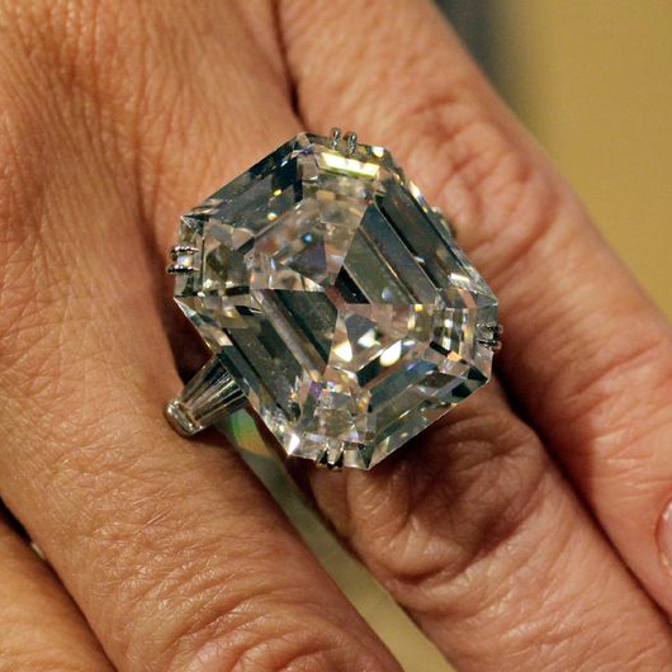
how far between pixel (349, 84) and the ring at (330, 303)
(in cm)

roughly 3.6 centimeters

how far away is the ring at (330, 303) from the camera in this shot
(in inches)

roughly 3.9 inches

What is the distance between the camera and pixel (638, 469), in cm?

roughly 12.1 centimeters

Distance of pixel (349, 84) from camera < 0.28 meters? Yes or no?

yes

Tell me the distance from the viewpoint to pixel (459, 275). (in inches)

roughly 4.1 inches

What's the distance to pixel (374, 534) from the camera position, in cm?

roughly 11.6 centimeters

